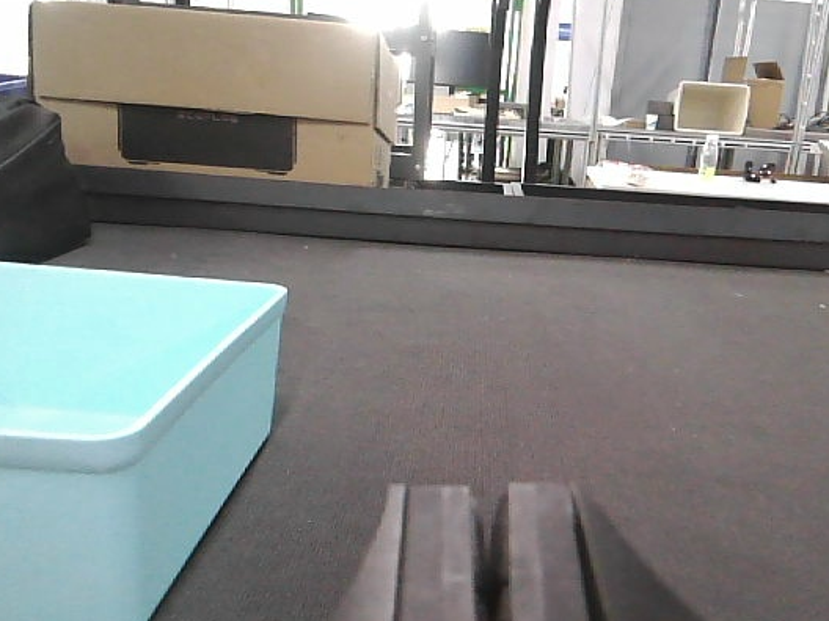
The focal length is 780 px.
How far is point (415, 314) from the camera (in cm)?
79.9
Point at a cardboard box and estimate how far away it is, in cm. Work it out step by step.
Location: (201, 93)
Edge pixels: (205, 171), (218, 10)
Span in pixels = √((218 − 205)² + (171 − 10)²) = 162 px
Physical span ≈ 20.7 cm
Depth = focal length × physical span / span in pixels = 780 × 20.7 / 162 = 99.7 cm
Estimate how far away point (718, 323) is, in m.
0.843
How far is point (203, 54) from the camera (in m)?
1.015
